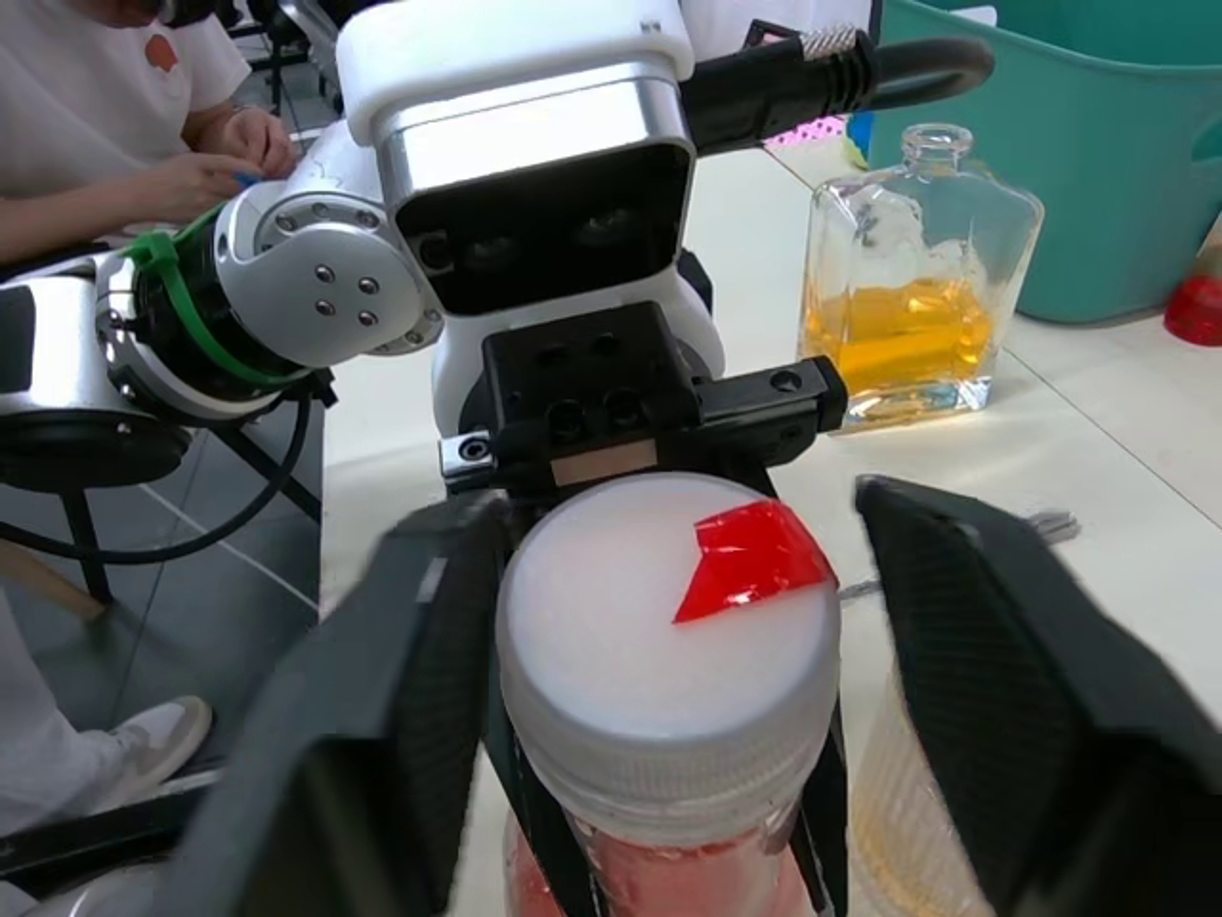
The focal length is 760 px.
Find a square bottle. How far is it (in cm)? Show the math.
Pixel: (919, 277)
Edge pixels: (909, 420), (934, 125)
Span in the image = sqrt((934 - 909)**2 + (420 - 125)**2) = 296 px
Real span ~ 14.7 cm
Depth = focal length * real span / span in the image = 760 * 14.7 / 296 = 37.7 cm
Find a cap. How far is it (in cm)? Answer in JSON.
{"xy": [667, 623], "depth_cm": 8.7}
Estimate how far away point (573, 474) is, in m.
0.129
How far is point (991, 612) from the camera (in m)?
0.068
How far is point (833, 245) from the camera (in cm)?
36.7
